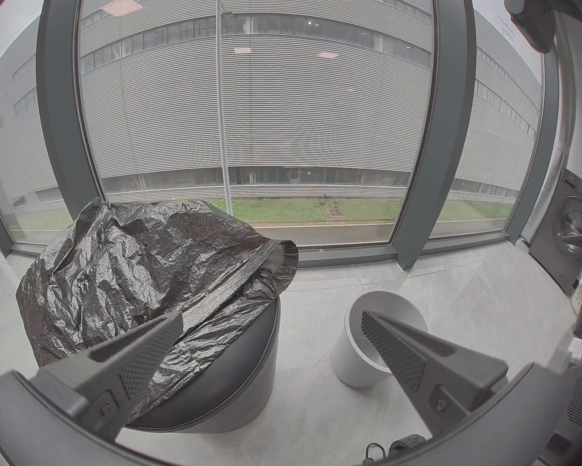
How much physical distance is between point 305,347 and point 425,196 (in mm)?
759

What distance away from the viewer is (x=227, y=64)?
0.450m

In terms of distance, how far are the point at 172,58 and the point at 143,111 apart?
0.700 ft

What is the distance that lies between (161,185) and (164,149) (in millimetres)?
146

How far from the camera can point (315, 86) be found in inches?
21.09

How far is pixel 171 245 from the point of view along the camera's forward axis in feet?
0.628

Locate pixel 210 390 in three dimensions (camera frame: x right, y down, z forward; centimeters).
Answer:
(-6.2, 13.0, 12.0)

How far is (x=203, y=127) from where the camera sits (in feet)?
1.822

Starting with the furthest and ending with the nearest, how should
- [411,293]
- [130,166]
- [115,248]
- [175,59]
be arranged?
1. [411,293]
2. [130,166]
3. [175,59]
4. [115,248]

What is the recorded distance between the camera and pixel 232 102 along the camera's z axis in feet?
1.725

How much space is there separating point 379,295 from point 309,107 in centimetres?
63.4

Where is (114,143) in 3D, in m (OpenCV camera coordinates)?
(-0.682, -0.342, 0.499)

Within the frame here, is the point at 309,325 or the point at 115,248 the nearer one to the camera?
the point at 115,248

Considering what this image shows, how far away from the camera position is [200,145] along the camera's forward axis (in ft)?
1.924

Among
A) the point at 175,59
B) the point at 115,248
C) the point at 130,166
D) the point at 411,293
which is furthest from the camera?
the point at 411,293

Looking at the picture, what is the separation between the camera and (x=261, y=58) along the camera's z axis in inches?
18.03

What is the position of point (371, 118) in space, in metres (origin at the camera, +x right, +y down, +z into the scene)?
(0.315, -0.429, 0.624)

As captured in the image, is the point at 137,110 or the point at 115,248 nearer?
the point at 115,248

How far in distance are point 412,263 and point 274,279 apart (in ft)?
2.890

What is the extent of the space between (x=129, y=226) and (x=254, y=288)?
0.608ft

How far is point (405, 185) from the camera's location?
812 mm

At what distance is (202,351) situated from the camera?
0.138 metres

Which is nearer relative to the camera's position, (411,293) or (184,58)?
(184,58)
